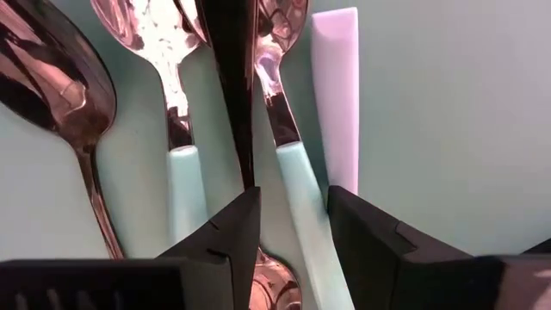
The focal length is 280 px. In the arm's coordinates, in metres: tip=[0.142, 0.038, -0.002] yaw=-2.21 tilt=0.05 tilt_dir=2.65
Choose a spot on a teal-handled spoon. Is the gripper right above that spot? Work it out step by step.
Teal-handled spoon: pixel (296, 198)
Where the gripper would land: (300, 202)
Gap right in the picture: about -0.001 m
Gap up in the picture: about 0.002 m
Picture right, in the arm's axes = (cos(yaw), sin(yaw)) = (cos(-2.21), sin(-2.21)) = (-0.597, -0.803)
Picture up, in the arm's axes = (-sin(yaw), cos(yaw)) = (0.803, -0.597)
Move = gap right * picture right + gap up * picture up = -0.001 * (-0.597, -0.803) + 0.002 * (0.803, -0.597) = (0.002, 0.000) m
New position = tip + move = (0.142, 0.038) + (0.002, 0.000) = (0.144, 0.038) m
Distance to move = sqrt(0.002^2 + 0.000^2) = 0.002 m
Lined up (within 0.02 m)? 0.002 < 0.02, so yes
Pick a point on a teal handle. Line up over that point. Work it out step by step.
Teal handle: pixel (300, 219)
Where the gripper would land: (300, 202)
Gap right in the picture: about 0.000 m
Gap up in the picture: about -0.007 m
Picture right, in the arm's axes = (cos(yaw), sin(yaw)) = (cos(-2.21), sin(-2.21)) = (-0.597, -0.803)
Picture up, in the arm's axes = (-sin(yaw), cos(yaw)) = (0.803, -0.597)
Move = gap right * picture right + gap up * picture up = 0.000 * (-0.597, -0.803) + (-0.007) * (0.803, -0.597) = (-0.006, 0.004) m
New position = tip + move = (0.142, 0.038) + (-0.006, 0.004) = (0.136, 0.042) m
Distance to move = sqrt((-0.006)^2 + 0.004^2) = 0.007 m
Already lined up (within 0.02 m)? 0.007 < 0.02, so yes
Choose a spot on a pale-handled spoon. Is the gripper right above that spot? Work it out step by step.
Pale-handled spoon: pixel (183, 189)
Where the gripper would land: (300, 202)
Gap right in the picture: about -0.044 m
Gap up in the picture: about 0.006 m
Picture right, in the arm's axes = (cos(yaw), sin(yaw)) = (cos(-2.21), sin(-2.21)) = (-0.597, -0.803)
Picture up, in the arm's axes = (-sin(yaw), cos(yaw)) = (0.803, -0.597)
Move = gap right * picture right + gap up * picture up = -0.044 * (-0.597, -0.803) + 0.006 * (0.803, -0.597) = (0.031, 0.032) m
New position = tip + move = (0.142, 0.038) + (0.031, 0.032) = (0.173, 0.070) m
Distance to move = sqrt(0.031^2 + 0.032^2) = 0.045 m
Lined up (within 0.02 m)? 0.045 >= 0.02, so no
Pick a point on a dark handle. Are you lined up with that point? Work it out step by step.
Dark handle: pixel (232, 77)
Where the gripper would land: (300, 202)
Gap right in the picture: about -0.025 m
Gap up in the picture: about 0.047 m
Picture right, in the arm's axes = (cos(yaw), sin(yaw)) = (cos(-2.21), sin(-2.21)) = (-0.597, -0.803)
Picture up, in the arm's axes = (-sin(yaw), cos(yaw)) = (0.803, -0.597)
Move = gap right * picture right + gap up * picture up = -0.025 * (-0.597, -0.803) + 0.047 * (0.803, -0.597) = (0.053, -0.008) m
New position = tip + move = (0.142, 0.038) + (0.053, -0.008) = (0.195, 0.030) m
Distance to move = sqrt(0.053^2 + (-0.008)^2) = 0.054 m
Lined up (within 0.02 m)? 0.054 >= 0.02, so no
